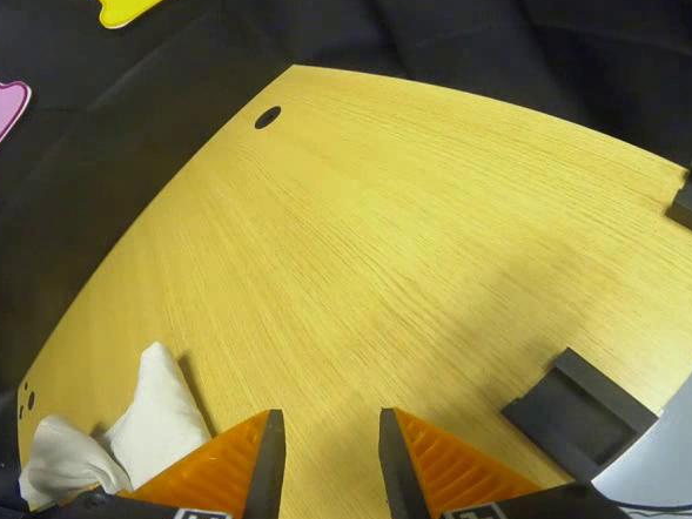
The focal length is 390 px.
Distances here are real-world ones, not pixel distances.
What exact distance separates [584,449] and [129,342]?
523mm

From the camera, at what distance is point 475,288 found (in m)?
0.24

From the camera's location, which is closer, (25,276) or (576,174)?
(576,174)

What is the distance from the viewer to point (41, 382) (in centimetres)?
59.5

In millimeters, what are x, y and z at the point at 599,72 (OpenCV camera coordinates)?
(400, -324, 416)

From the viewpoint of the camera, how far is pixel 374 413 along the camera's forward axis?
232 millimetres

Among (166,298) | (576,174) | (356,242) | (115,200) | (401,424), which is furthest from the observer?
(115,200)

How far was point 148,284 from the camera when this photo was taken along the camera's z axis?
0.49 metres

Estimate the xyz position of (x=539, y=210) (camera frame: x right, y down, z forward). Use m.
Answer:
(0.137, -0.038, 0.239)

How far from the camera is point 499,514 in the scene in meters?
0.06

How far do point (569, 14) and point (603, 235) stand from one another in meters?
0.46

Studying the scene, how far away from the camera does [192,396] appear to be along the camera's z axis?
31.4 cm

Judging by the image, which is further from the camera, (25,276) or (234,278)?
(25,276)

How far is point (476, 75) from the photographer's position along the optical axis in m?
0.60

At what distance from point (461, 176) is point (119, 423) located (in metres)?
0.45

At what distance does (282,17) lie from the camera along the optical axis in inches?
23.42

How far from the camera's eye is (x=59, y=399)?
0.51m

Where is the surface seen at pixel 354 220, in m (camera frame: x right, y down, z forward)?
(0.008, -0.040, 0.338)

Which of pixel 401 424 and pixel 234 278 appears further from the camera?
pixel 234 278

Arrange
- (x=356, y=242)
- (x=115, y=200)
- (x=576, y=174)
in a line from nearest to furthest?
(x=576, y=174), (x=356, y=242), (x=115, y=200)

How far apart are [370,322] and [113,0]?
0.65 m

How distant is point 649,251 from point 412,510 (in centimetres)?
21.4

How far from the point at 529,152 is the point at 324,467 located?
310mm
